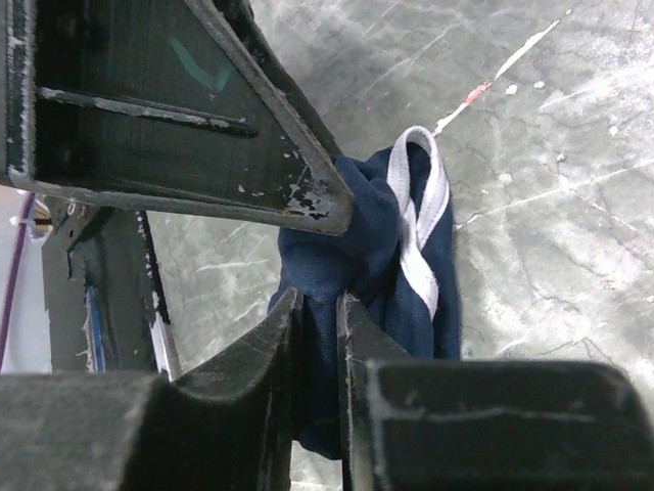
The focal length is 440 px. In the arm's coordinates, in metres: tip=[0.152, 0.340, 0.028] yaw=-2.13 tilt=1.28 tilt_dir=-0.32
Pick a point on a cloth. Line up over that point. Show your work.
Cloth: pixel (386, 261)
Spot straight below the gripper: (328, 299)
Offset right in the picture ≈ 0.023 m
Offset up in the picture ≈ 0.010 m
Picture right, in the arm's axes = (cos(yaw), sin(yaw)) = (cos(-2.13), sin(-2.13)) = (-0.531, -0.848)
Picture up, in the arm's axes = (-sin(yaw), cos(yaw)) = (0.848, -0.531)
Move = offset right × picture right + offset up × picture up = 0.023 × (-0.531, -0.848) + 0.010 × (0.848, -0.531) = (-0.004, -0.025) m
Goal = tip + move = (0.152, 0.340) + (-0.004, -0.025) = (0.148, 0.315) m
Length of the move = √((-0.004)² + (-0.025)²) = 0.025 m
Already lined up (within 0.02 m)? 0.025 ≥ 0.02, so no
